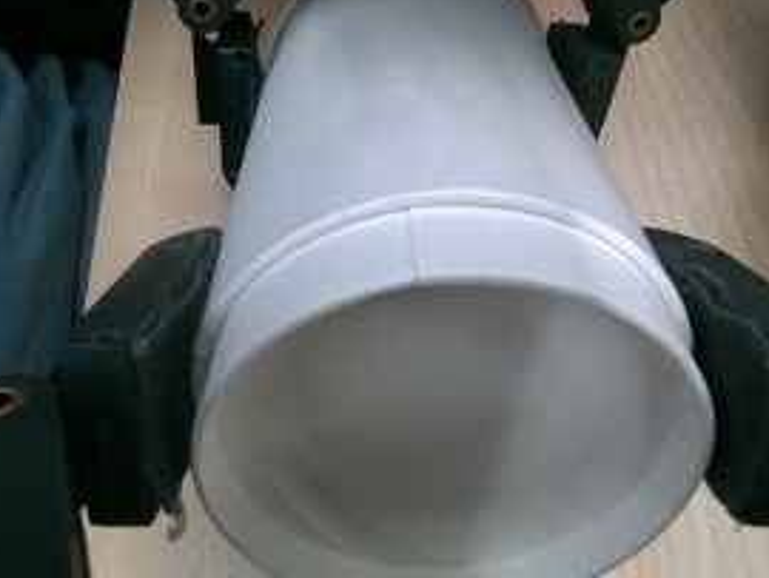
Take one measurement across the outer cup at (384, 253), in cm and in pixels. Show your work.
Real span ≈ 4.9 cm
Edges: (223, 253), (650, 253)
Apparent span = 650 − 223 = 427 px
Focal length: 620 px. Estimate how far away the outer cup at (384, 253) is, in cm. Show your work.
Depth = focal length × real span / apparent span = 620 × 4.9 / 427 = 7.1 cm
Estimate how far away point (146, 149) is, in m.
0.250
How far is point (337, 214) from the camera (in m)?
0.066
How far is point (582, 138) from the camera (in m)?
0.084
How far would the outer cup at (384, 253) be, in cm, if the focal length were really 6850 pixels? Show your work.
Depth = focal length × real span / apparent span = 6850 × 4.9 / 427 = 78.6 cm
